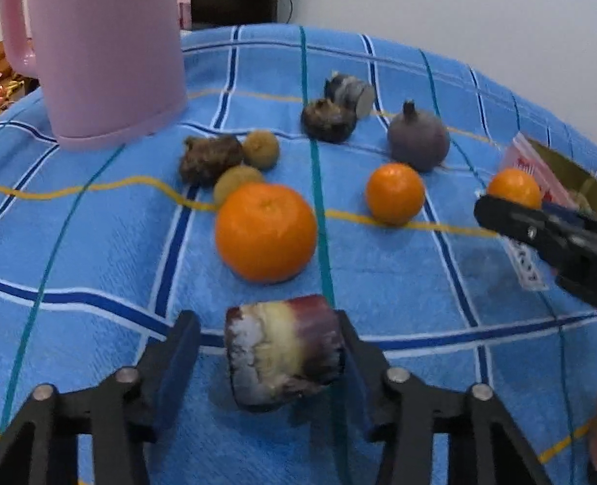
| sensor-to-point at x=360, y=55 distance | 292 millimeters |
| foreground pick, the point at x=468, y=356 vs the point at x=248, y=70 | the point at x=468, y=356 |
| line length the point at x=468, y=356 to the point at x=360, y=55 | 319 millimeters |
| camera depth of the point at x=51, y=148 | 187 millimeters |
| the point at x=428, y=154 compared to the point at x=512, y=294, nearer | the point at x=512, y=294 |
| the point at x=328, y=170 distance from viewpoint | 198 millimeters |
